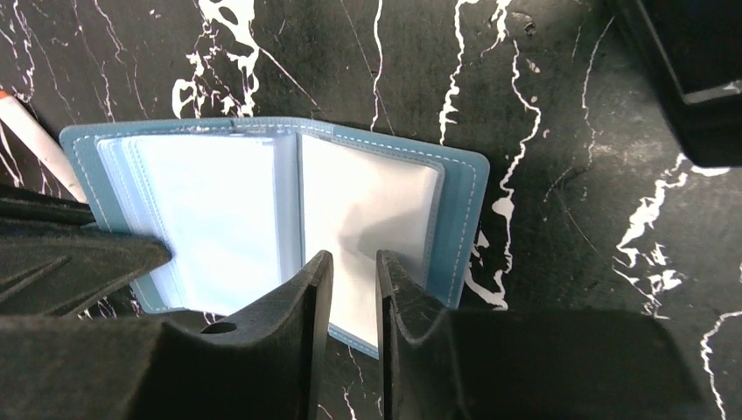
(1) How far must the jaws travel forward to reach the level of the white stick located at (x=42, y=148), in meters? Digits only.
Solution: 0.100
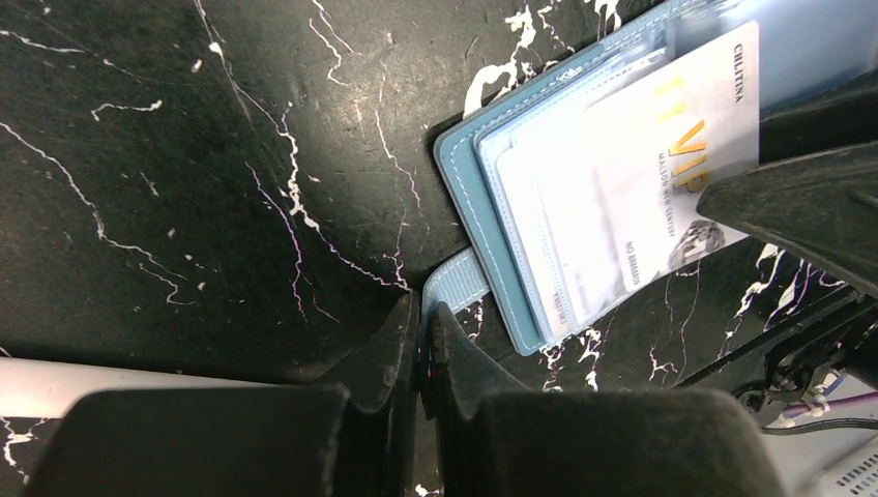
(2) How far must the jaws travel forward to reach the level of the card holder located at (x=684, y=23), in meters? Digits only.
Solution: 0.054
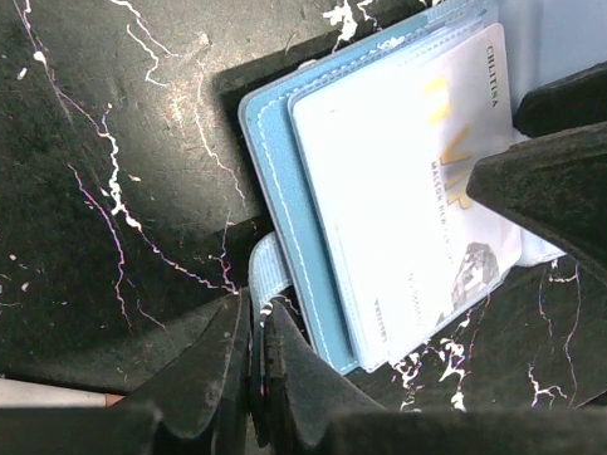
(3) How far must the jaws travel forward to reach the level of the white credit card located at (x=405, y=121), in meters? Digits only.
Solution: 0.037
